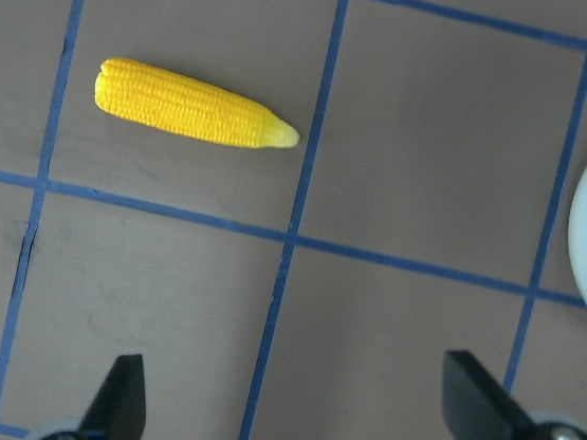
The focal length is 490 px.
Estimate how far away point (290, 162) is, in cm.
46.5
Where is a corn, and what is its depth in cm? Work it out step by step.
Position in the image: (136, 91)
Edge pixels: (96, 79), (296, 142)
Apparent size = √((296 − 96)² + (142 − 79)²) = 210 px
Real size ≈ 18.2 cm
Distance = focal length × real size / apparent size = 490 × 18.2 / 210 = 42.5 cm
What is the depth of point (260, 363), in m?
0.472
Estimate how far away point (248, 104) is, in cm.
43.2
